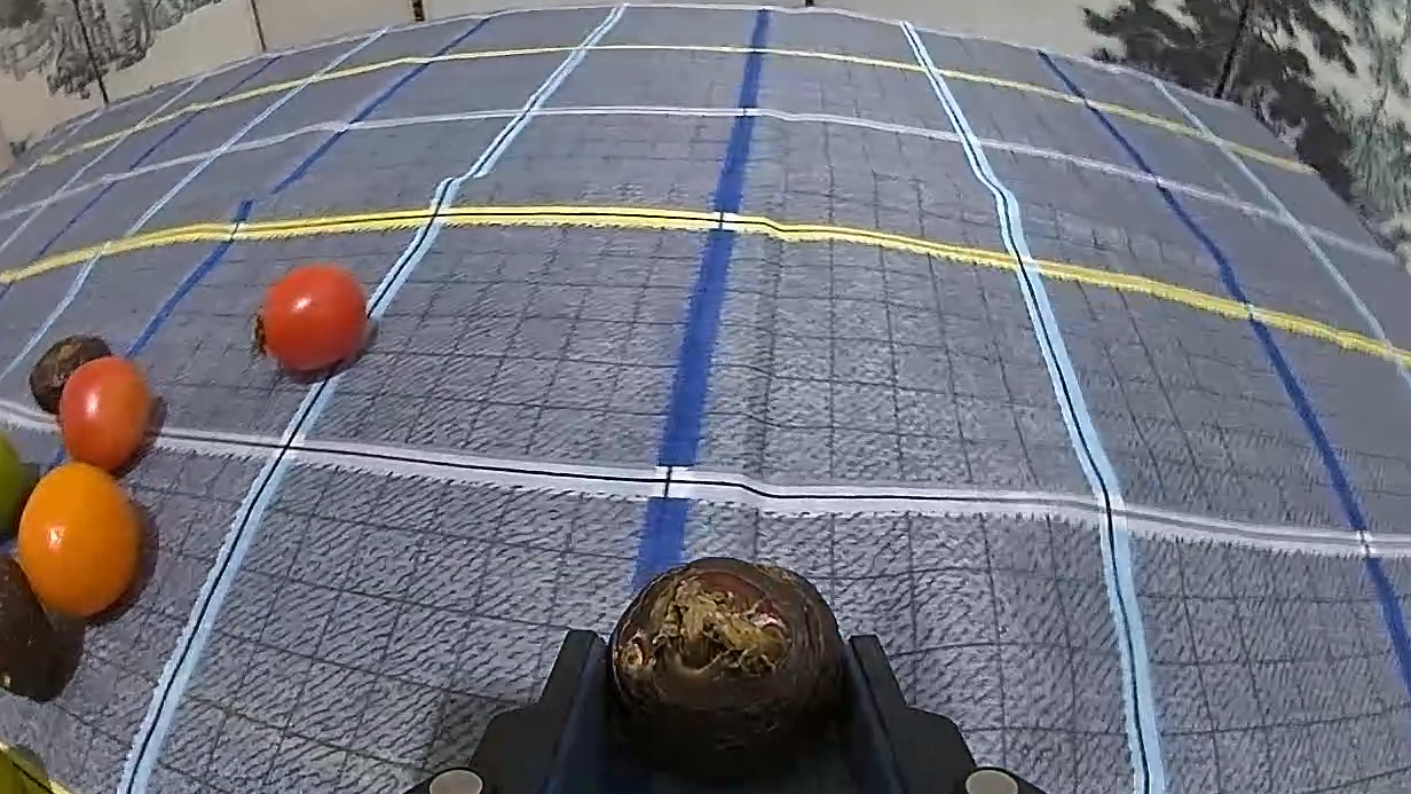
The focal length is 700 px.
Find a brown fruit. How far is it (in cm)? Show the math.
Pixel: (725, 666)
Edges: (612, 667), (843, 667)
Size in pixels = 843 - 612 = 231 px
Real size ~ 3.6 cm
Distance = focal length * real size / size in pixels = 700 * 3.6 / 231 = 10.9 cm
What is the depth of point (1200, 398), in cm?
17.7
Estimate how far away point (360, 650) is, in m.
0.127
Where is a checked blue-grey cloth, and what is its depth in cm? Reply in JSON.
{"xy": [837, 383], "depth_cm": 17.5}
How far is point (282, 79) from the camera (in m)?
0.390
